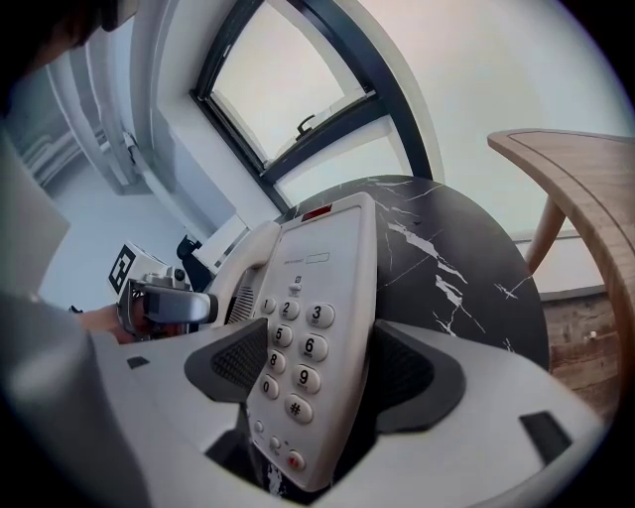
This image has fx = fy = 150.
Q: Please identify which of the spot at [266, 294] and the spot at [344, 304] is nearest the camera.
A: spot at [344, 304]
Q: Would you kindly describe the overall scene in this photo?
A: A white push-button telephone sits between the dark pads of a gripper, over a round black table with white marble-like veins. A dark-framed window is set in the pale wall behind it, and a wooden piece of furniture stands to the right. On the left, a hand is partly visible near another device with a black-and-white square marker close by.
Q: At what distance from the camera does the spot at [429, 225] appear? (in cm) Number only.
A: 14.3
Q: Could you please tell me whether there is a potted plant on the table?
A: No, there is no potted plant visible on the table.
Q: Let me know the depth of the keypad at [293, 347]. (in cm) Number only.
A: 8.5
